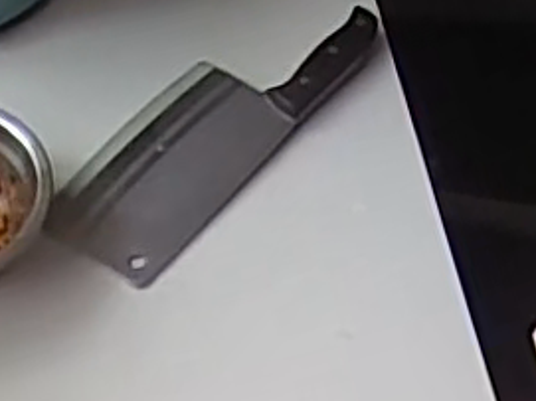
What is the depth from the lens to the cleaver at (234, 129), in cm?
77.2
